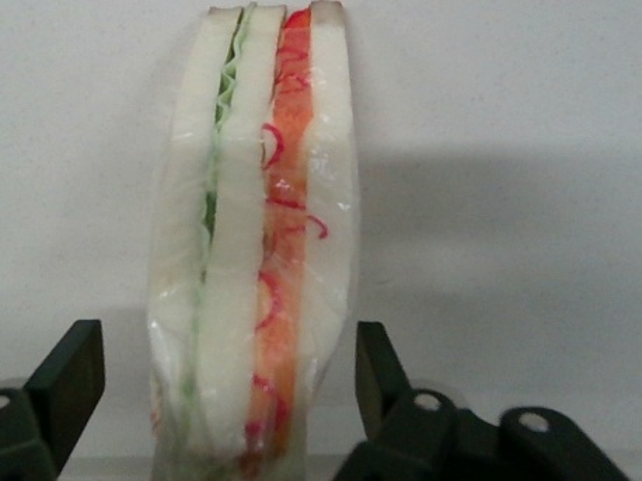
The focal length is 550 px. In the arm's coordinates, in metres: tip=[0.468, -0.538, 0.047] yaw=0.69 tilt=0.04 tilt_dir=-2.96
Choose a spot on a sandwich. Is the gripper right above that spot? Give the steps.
Sandwich: pixel (254, 243)
Spot straight below the gripper: (232, 338)
Offset right in the image ~ 0.008 m
Offset up in the image ~ 0.038 m
Image right, in the arm's axes = (cos(yaw), sin(yaw)) = (cos(0.69), sin(0.69)) = (0.771, 0.637)
Image up, in the arm's axes = (-sin(yaw), cos(yaw)) = (-0.637, 0.771)
Move = offset right * image right + offset up * image up = 0.008 * (0.771, 0.637) + 0.038 * (-0.637, 0.771) = (-0.018, 0.034) m
Goal = tip + move = (0.468, -0.538) + (-0.018, 0.034) = (0.450, -0.504) m
Length of the move = sqrt((-0.018)**2 + 0.034**2) = 0.038 m
Lined up (within 0.02 m)? 0.038 >= 0.02, so no
